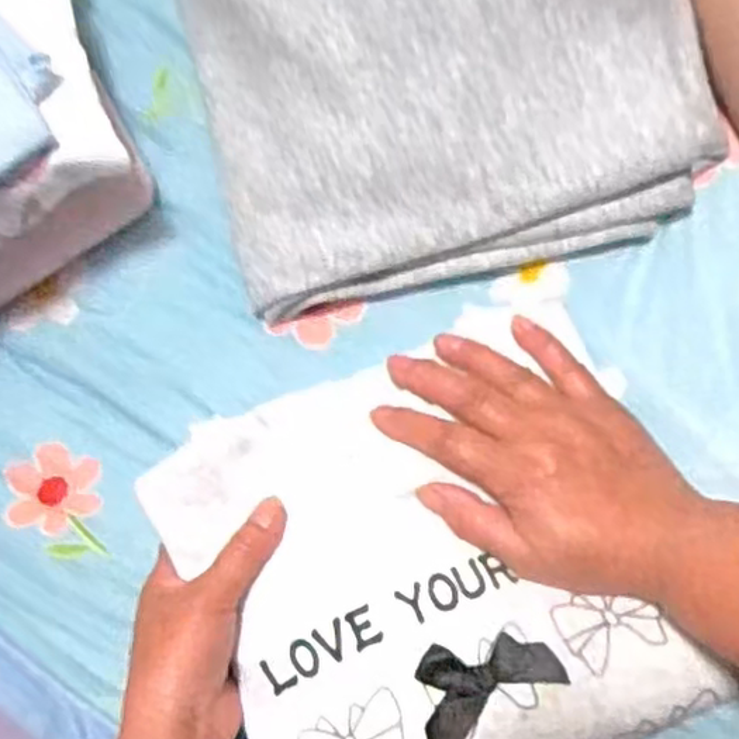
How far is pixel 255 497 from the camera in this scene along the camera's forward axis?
1.435 feet

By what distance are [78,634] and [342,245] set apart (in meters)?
0.250

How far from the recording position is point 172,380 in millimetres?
497

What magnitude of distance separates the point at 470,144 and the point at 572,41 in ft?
0.239

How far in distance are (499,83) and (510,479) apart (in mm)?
195

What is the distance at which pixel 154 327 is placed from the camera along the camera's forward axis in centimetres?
50.7

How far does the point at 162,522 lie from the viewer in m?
0.431

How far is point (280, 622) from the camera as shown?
1.358ft

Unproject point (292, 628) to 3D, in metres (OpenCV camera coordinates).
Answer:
(-0.037, 0.125, 0.411)

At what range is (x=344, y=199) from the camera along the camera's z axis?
47.2cm

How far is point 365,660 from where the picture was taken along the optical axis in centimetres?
40.3

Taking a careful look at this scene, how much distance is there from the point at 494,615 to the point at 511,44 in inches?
11.05

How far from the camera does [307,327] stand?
500mm

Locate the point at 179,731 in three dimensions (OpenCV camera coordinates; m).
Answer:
(-0.085, 0.161, 0.371)

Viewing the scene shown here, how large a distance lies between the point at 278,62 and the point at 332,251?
0.096 meters

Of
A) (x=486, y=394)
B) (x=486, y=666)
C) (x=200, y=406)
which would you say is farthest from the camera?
(x=200, y=406)

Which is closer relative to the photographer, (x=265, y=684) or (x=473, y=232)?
(x=265, y=684)

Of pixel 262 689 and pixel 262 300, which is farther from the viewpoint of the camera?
pixel 262 300

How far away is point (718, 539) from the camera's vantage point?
1.227ft

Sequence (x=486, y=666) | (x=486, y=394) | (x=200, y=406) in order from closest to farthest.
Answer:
(x=486, y=666)
(x=486, y=394)
(x=200, y=406)

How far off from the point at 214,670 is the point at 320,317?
203mm

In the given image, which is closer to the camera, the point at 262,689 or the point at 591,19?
the point at 262,689

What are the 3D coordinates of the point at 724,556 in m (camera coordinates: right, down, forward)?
(0.146, 0.079, 0.366)
